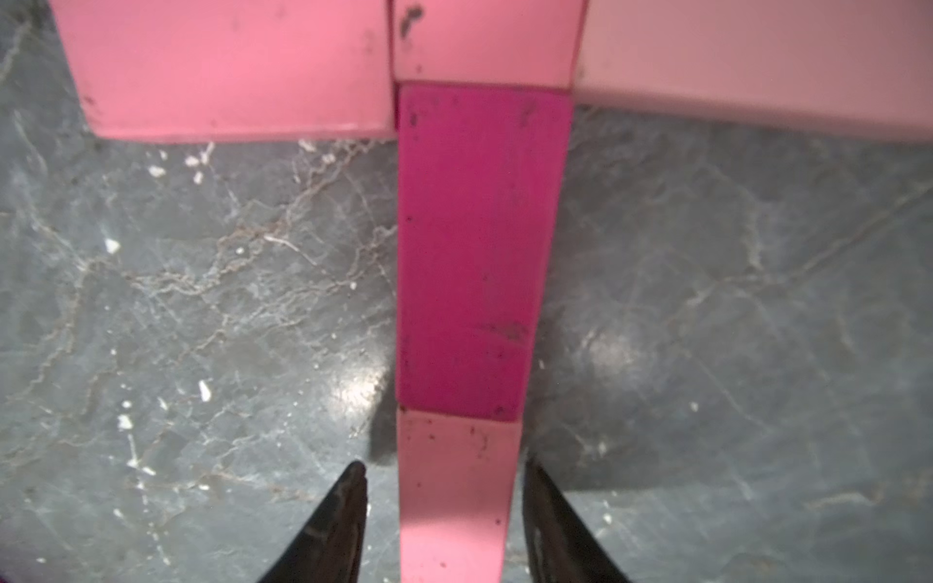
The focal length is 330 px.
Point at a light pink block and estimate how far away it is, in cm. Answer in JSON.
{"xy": [454, 494], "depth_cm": 8.1}
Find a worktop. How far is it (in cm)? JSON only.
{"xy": [202, 303], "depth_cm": 9.0}
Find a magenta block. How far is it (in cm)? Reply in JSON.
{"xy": [475, 252], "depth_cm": 6.0}
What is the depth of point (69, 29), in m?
0.057
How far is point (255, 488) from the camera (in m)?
0.112
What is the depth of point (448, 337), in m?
0.067
